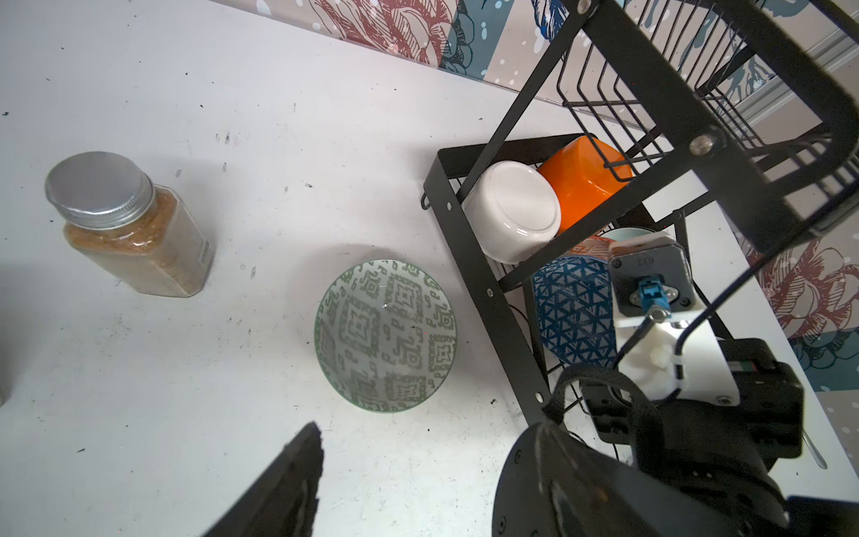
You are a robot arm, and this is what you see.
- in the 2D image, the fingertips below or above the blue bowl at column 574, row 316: below
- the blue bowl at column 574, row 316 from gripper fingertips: 24.9cm
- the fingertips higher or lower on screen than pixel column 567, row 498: higher
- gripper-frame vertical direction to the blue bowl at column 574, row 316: down
